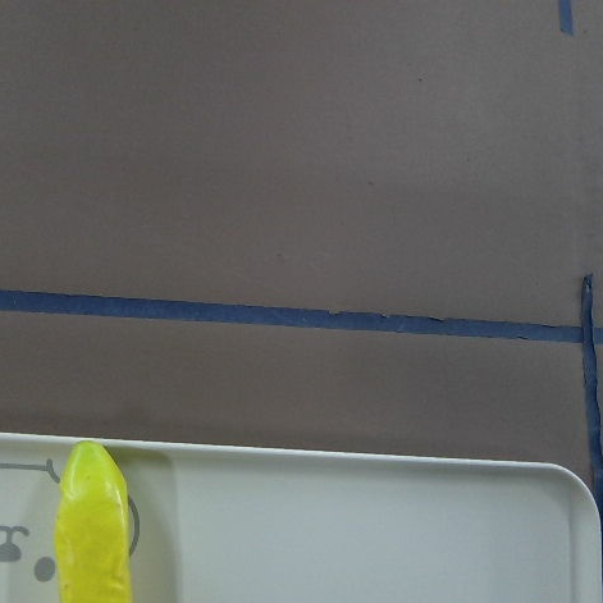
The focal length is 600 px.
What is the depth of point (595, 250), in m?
0.380
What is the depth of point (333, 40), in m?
0.358
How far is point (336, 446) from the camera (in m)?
0.317
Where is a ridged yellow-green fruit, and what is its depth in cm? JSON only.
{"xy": [92, 538], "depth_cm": 25.2}
